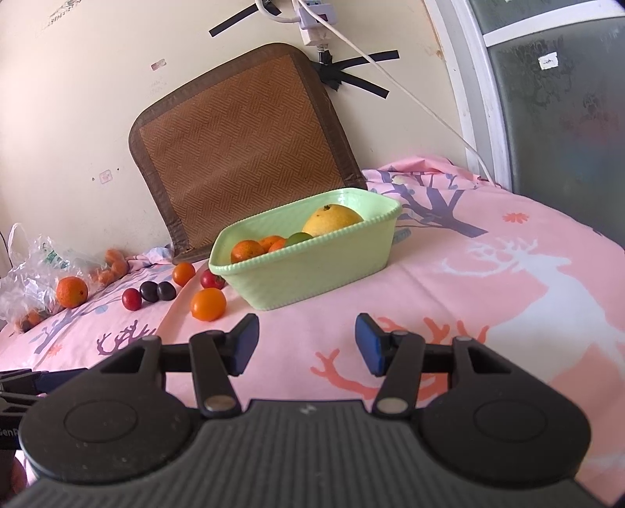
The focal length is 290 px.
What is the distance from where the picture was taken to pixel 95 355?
24.4 centimetres

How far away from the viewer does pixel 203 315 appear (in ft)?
0.813

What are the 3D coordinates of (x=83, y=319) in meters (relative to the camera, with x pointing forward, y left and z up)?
(0.351, 0.347, -0.107)

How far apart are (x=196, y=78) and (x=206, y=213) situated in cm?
26.4

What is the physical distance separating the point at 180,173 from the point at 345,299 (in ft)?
1.421

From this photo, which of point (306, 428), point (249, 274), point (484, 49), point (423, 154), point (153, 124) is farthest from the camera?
point (423, 154)

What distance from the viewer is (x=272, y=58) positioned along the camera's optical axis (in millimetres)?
435

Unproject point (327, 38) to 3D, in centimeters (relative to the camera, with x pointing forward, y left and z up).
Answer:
(41.4, -3.9, 37.3)

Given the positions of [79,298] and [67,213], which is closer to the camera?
[79,298]

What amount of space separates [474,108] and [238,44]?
46.6 cm

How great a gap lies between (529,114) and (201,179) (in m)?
0.582

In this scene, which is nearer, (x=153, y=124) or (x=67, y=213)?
(x=153, y=124)

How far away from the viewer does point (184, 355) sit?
8.6cm

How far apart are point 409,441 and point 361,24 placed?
613mm

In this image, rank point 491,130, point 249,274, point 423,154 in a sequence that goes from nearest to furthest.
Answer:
point 249,274 < point 491,130 < point 423,154

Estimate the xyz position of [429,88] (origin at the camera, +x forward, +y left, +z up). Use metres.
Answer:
(0.476, -0.248, 0.323)

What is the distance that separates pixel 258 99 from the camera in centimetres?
46.2

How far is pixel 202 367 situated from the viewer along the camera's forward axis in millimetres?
71

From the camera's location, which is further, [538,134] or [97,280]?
[97,280]

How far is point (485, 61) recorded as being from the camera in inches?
13.45

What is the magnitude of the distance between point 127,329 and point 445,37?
2.327 feet

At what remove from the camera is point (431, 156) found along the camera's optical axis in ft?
1.661

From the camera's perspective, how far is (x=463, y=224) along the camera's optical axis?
28.2cm
